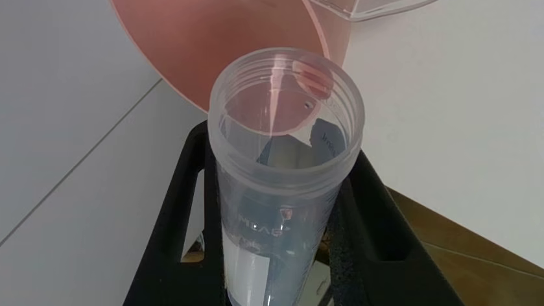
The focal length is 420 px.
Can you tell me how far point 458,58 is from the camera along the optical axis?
0.807ft

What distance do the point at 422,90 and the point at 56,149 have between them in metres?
0.301

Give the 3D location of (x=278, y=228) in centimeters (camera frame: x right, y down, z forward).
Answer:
(0.1, 1.9, 10.4)

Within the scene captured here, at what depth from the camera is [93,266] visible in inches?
19.42

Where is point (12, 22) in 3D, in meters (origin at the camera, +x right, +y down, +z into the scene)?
(-0.175, -0.088, 0.265)

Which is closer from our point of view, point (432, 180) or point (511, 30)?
point (511, 30)

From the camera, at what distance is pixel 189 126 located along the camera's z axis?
0.556m

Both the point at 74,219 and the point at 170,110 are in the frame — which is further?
the point at 170,110

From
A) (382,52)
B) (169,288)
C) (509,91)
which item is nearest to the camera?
(169,288)

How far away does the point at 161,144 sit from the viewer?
20.21 inches

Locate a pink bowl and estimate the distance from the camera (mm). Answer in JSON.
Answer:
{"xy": [201, 0], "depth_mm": 281}

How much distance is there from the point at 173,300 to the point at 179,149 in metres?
0.505

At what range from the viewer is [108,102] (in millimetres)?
390

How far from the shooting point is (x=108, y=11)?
1.100 feet

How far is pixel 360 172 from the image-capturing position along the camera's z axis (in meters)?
0.106

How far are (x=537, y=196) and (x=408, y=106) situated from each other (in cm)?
10.3

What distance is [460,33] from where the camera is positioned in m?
0.233

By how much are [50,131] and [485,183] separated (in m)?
0.343
